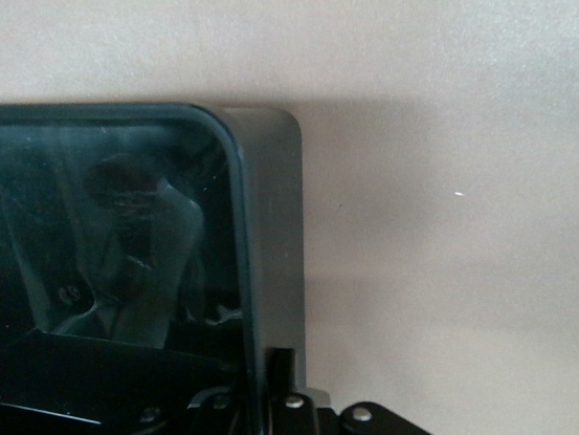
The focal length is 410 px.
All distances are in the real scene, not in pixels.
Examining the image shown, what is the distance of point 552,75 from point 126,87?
20.1 centimetres

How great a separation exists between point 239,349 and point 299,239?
0.288 feet

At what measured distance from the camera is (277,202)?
0.480 feet

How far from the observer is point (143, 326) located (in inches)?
10.06

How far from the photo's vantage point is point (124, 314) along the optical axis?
256 millimetres

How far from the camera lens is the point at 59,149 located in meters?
0.219

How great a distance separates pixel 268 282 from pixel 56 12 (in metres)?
0.189

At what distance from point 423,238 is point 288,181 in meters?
0.080

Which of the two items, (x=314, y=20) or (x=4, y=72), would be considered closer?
(x=314, y=20)

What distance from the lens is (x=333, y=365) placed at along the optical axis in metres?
0.237

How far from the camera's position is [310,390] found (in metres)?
0.207

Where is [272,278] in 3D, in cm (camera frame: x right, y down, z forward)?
(-0.6, 2.1, 13.9)

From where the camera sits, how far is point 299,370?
0.207 m

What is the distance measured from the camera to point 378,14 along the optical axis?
0.575 feet

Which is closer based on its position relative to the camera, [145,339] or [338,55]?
[338,55]

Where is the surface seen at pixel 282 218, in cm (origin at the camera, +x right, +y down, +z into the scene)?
(-0.3, 0.0, 15.3)

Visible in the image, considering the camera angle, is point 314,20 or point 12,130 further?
point 12,130

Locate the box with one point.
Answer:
(232, 179)
